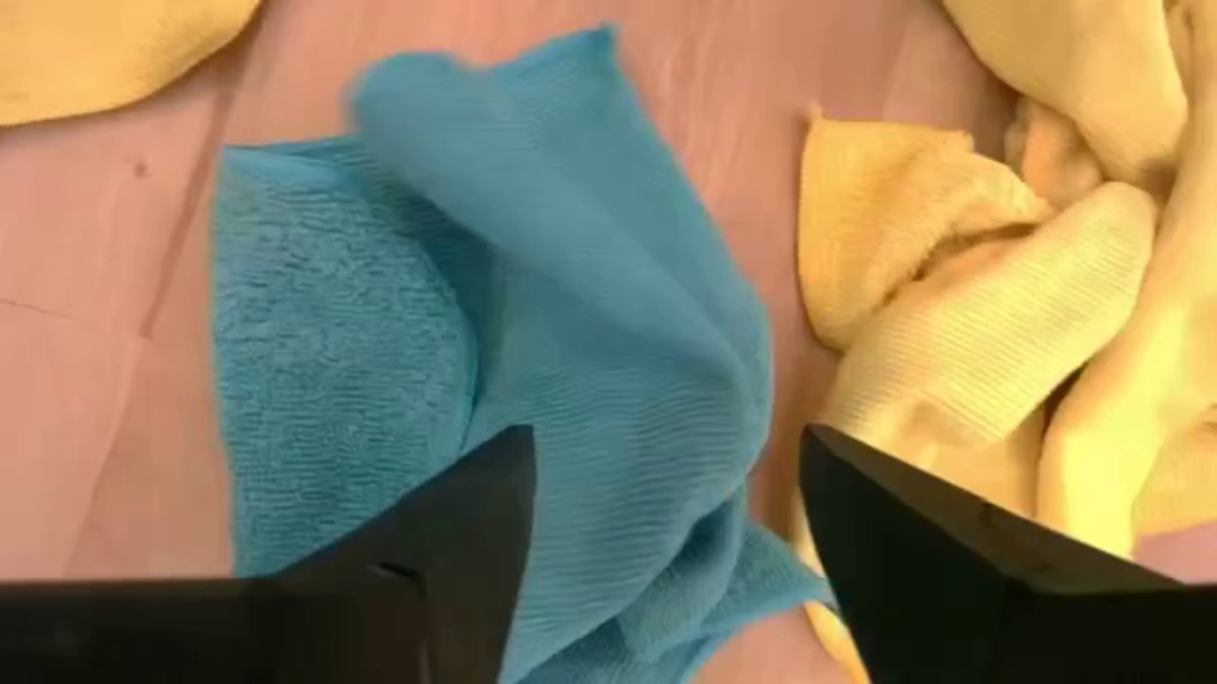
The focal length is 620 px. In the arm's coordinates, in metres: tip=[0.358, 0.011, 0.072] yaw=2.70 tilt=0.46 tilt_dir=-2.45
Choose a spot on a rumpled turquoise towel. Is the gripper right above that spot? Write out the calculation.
Rumpled turquoise towel: at (552, 361)
Where the gripper would land: (631, 434)
Gap right in the picture ≈ -0.017 m
Gap up in the picture ≈ 0.017 m
Picture right, in the arm's axes = (cos(yaw), sin(yaw)) = (cos(2.70), sin(2.70)) = (-0.904, 0.427)
Picture up, in the arm's axes = (-sin(yaw), cos(yaw)) = (-0.427, -0.904)
Move = gap right · picture right + gap up · picture up = -0.017 · (-0.904, 0.427) + 0.017 · (-0.427, -0.904) = (0.008, -0.023) m
New position = tip + move = (0.358, 0.011) + (0.008, -0.023) = (0.366, -0.012) m
Distance to move = √(0.008² + (-0.023)²) = 0.024 m
Lined up (within 0.02 m)? 0.024 ≥ 0.02, so no
